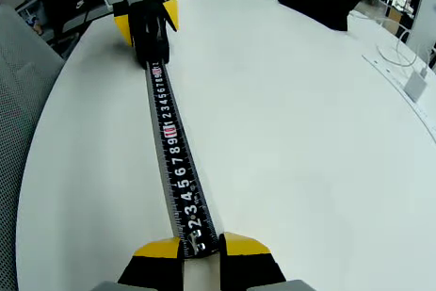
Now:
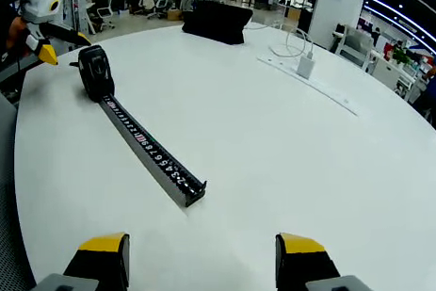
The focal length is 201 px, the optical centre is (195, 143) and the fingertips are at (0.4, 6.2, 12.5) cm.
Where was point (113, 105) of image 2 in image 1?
[159, 72]
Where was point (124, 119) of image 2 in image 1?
[163, 95]
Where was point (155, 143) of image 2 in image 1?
[184, 140]
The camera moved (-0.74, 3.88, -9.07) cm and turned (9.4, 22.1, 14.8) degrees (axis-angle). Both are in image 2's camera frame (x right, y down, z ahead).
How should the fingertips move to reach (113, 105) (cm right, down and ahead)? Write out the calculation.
Match in image 1: (159, 72)
Lens distortion: too large to triangulate
Estimated depth ≈ 28.6 cm
Right of the camera ≈ -12.6 cm
Down from the camera ≈ -5.9 cm
From the fingertips = (right, down, depth) − fingertips = (-12.6, -5.9, 28.6) − (0.4, 6.2, 12.5) = (-13.0, -12.1, 16.1) cm
Between the fingers? no
